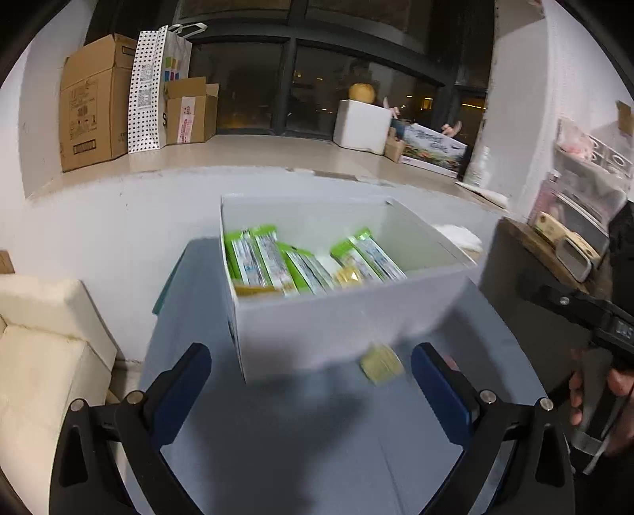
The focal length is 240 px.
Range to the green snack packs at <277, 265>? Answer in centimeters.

Approx. 30.7 centimeters

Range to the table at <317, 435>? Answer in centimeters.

Approx. 19.0 centimeters

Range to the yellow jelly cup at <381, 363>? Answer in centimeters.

Approx. 23.5 centimeters

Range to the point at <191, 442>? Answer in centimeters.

Approx. 16.0 centimeters

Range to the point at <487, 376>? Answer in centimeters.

Approx. 25.5 centimeters

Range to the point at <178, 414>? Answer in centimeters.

Approx. 6.9 centimeters

